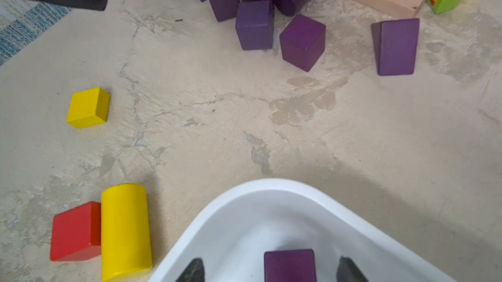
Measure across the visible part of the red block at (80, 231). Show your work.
Actual span ~ 3.4 cm
Opposite edges: (51, 231), (100, 231)
Apparent span = 100 - 51 = 49 px
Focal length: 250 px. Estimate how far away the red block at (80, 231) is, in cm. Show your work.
Distance from the camera = focal length * actual span / apparent span = 250 * 3.4 / 49 = 17.3 cm
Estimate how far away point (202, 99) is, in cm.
23.7
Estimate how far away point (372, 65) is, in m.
0.22
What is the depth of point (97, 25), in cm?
30.5
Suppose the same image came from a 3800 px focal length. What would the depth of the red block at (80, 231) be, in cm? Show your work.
Distance from the camera = focal length * actual span / apparent span = 3800 * 3.4 / 49 = 263.7 cm
